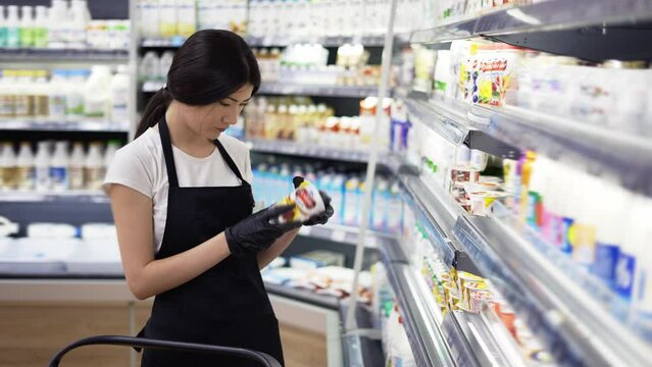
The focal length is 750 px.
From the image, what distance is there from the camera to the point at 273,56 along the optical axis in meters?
4.24

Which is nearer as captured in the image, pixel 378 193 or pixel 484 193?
pixel 484 193

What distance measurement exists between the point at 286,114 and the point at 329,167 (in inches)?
16.0

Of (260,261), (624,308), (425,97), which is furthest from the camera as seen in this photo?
(425,97)

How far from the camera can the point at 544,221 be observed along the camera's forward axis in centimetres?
138

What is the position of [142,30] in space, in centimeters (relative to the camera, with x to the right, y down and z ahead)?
(-108, -90, 441)

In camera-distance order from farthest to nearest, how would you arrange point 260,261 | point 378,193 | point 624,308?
point 378,193, point 260,261, point 624,308

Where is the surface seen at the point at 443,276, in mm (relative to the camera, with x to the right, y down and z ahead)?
(360, 287, 2301)

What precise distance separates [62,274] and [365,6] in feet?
7.02

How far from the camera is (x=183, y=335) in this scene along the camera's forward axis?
206 centimetres

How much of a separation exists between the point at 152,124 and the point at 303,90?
190 centimetres

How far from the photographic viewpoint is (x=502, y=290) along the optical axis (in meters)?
1.34

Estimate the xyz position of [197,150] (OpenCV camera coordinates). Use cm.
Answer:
(-36, -9, 212)

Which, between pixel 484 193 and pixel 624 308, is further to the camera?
pixel 484 193

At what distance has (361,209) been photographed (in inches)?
156

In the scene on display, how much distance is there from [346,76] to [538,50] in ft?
7.21

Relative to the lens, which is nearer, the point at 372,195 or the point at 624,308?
the point at 624,308

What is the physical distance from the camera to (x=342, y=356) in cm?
328

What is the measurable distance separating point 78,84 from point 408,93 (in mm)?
2136

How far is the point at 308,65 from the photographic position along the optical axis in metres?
4.14

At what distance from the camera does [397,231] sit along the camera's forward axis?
3709 millimetres

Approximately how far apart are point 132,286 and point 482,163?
3.47 ft

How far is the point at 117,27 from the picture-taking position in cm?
439
